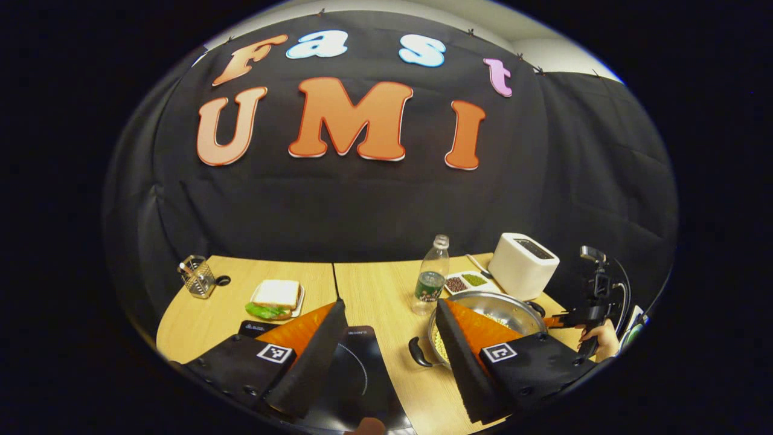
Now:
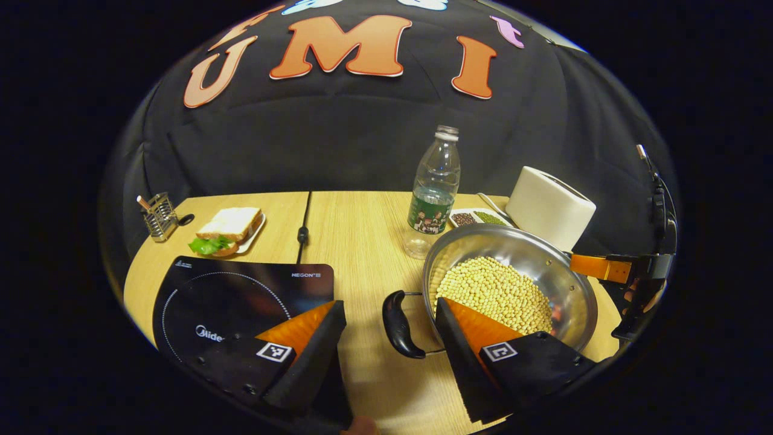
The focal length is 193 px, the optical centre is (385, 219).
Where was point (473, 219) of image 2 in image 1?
[461, 282]
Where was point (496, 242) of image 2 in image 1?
[480, 302]
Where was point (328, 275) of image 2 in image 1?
[371, 332]
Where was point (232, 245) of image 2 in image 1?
[287, 312]
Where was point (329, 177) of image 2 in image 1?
[345, 249]
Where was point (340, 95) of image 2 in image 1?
[353, 179]
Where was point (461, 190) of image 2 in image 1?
[452, 256]
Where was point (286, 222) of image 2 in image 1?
[320, 291]
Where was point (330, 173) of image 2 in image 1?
[346, 245]
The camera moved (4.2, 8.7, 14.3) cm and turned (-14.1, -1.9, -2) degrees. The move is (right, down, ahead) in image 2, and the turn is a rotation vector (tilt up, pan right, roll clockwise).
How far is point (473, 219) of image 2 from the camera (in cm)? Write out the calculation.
Match in image 1: (461, 282)
Lens distortion: too large to triangulate
Estimated depth: about 40.4 cm
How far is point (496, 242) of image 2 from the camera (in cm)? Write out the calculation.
Match in image 1: (480, 302)
Lens distortion: too large to triangulate
Estimated depth: about 28.2 cm
